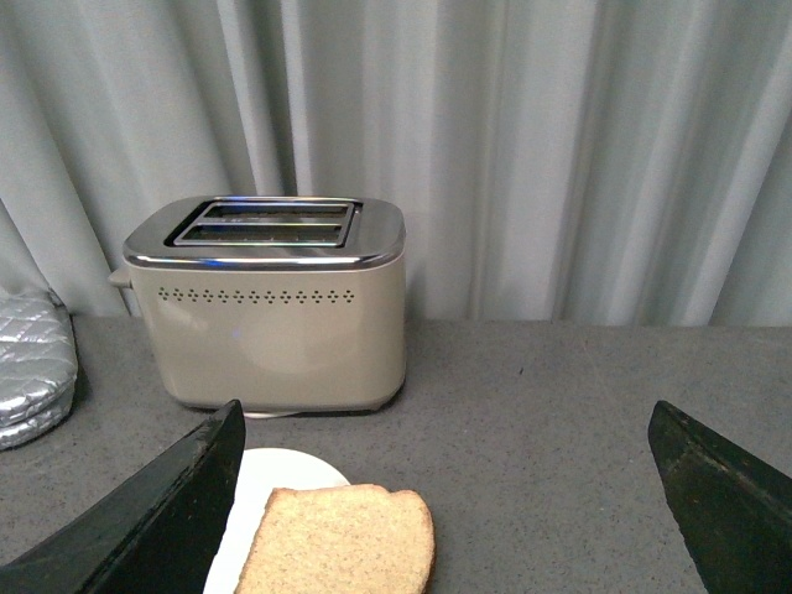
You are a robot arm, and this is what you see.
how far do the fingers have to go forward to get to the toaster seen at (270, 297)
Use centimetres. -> 28.8 centimetres
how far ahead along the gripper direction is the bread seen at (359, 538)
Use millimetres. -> 143 millimetres
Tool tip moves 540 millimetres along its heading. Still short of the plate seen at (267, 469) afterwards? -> nope
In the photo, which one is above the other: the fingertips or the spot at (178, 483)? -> the fingertips
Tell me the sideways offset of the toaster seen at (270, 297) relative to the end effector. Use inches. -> left: 4.6 inches
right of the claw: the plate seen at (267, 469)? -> nope
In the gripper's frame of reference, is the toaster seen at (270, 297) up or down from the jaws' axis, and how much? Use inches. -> down: 5.3 inches
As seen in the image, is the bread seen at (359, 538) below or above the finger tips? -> below
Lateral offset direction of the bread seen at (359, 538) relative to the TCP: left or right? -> left
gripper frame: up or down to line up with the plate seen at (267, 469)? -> down
